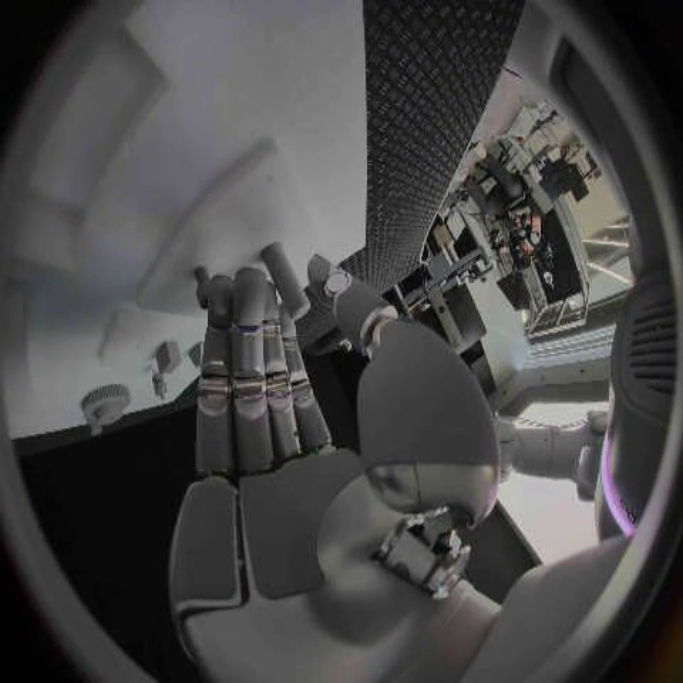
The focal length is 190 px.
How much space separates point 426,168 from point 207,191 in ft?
0.603

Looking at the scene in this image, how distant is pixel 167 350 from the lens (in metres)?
0.123

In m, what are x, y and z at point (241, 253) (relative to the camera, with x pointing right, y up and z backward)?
(-0.064, 0.046, -0.114)

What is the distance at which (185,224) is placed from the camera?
0.071m

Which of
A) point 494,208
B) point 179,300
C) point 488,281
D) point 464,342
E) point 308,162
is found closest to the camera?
point 308,162

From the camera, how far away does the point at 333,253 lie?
19.9 cm

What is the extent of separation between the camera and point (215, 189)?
0.225 feet

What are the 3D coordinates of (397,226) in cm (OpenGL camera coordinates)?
(8.2, 12.1, -23.1)

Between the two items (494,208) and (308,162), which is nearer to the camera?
(308,162)

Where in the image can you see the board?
(86, 283)

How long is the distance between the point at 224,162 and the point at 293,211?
5.6cm

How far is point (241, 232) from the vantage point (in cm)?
9.9

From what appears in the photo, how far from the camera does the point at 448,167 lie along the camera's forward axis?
156mm

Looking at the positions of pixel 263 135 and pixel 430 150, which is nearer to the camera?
pixel 263 135

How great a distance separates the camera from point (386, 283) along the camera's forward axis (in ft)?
1.555

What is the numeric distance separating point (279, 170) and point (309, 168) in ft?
0.062

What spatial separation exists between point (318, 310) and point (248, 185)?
11.19 inches

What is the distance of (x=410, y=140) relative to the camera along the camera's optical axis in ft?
0.354
